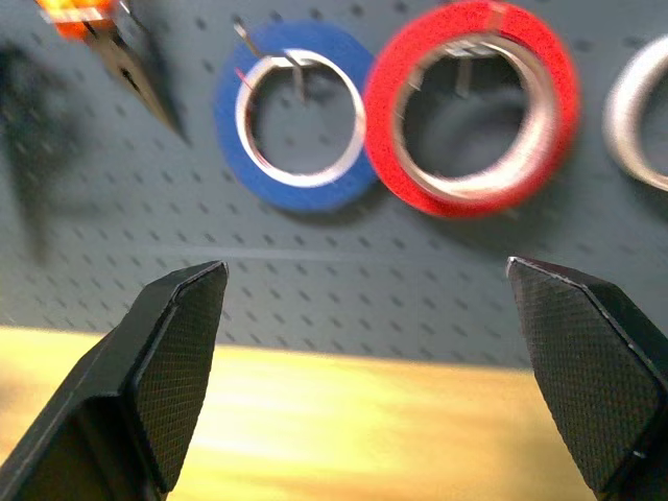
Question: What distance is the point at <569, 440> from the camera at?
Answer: Around 77 millimetres.

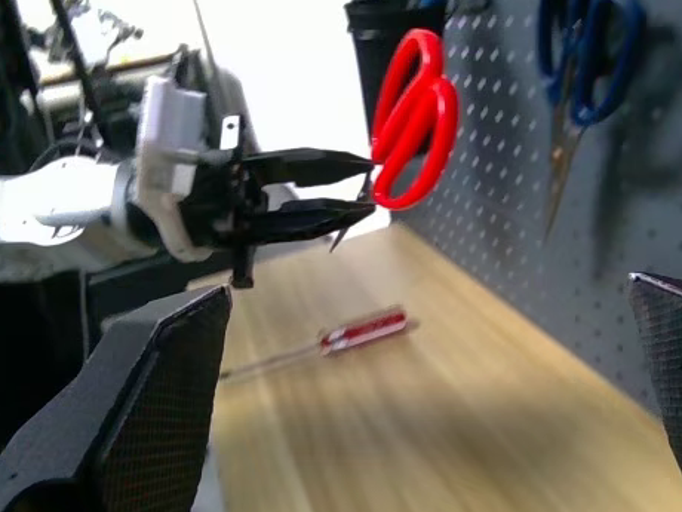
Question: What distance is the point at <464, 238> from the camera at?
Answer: Around 621 millimetres.

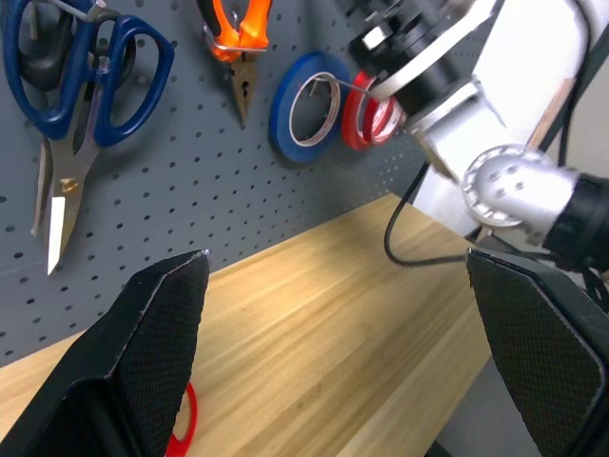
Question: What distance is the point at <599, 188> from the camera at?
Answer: Around 241 millimetres.

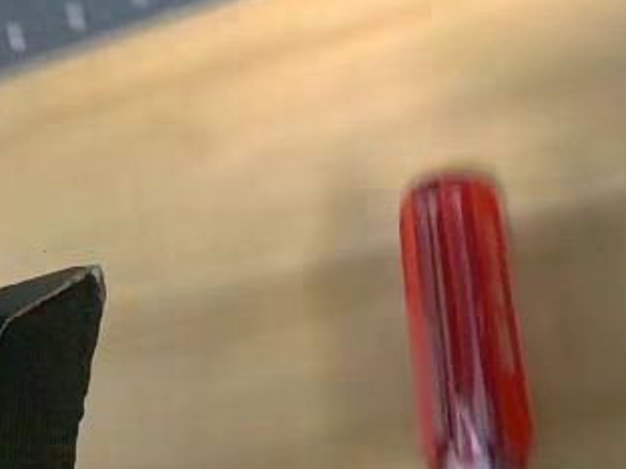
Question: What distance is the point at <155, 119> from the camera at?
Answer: Around 258 millimetres.

